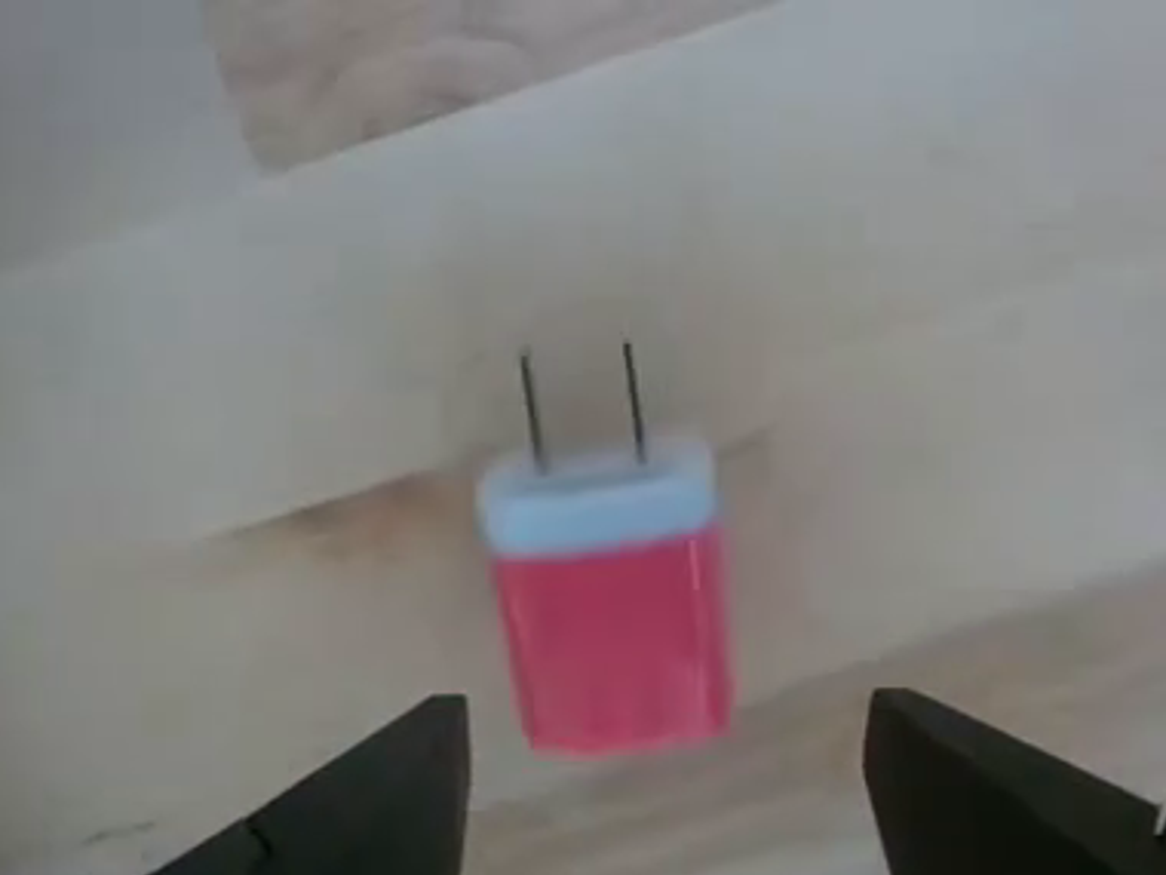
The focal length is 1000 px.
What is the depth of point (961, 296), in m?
0.14
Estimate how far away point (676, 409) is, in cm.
14.2
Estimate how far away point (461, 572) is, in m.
0.15
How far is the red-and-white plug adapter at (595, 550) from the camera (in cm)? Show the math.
Real span ≈ 2.8 cm
Edge pixels: (495, 563), (720, 534)
Span in the image = sqrt((720 - 495)^2 + (563 - 534)^2) = 227 px
Distance from the camera = focal length * real span / span in the image = 1000 * 2.8 / 227 = 12.3 cm
